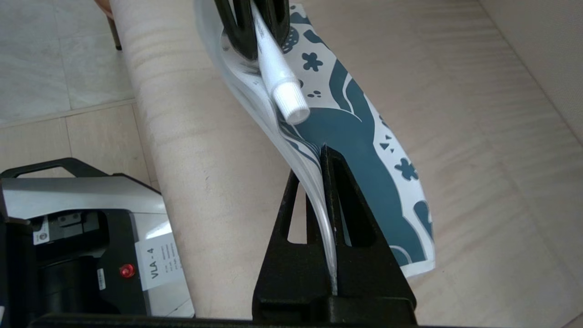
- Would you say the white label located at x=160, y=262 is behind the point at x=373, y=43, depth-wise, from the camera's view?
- Yes.
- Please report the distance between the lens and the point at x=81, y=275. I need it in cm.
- Roughly 62.3 centimeters.
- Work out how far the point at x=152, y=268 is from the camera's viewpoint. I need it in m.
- Roughly 0.632 meters.
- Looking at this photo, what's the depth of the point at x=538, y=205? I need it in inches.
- Roughly 8.7 inches.
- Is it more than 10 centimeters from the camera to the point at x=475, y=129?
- Yes.
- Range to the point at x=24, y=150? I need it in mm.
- Roughly 930 millimeters.
